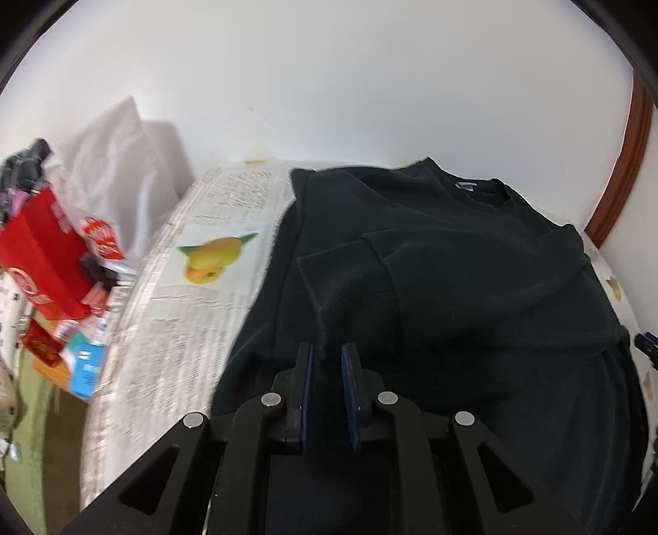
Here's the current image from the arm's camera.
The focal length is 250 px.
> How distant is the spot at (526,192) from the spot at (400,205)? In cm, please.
approx. 36.9 centimeters
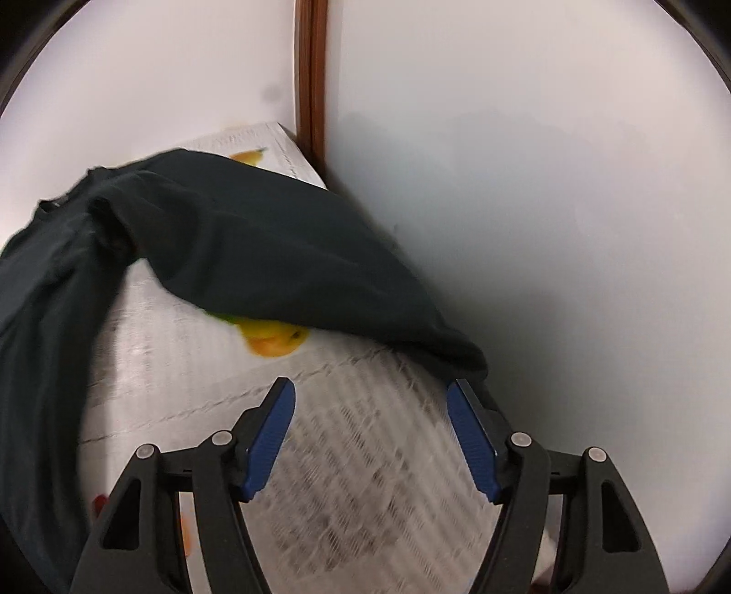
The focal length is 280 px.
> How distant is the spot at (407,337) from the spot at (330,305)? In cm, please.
approx. 4.7 centimeters
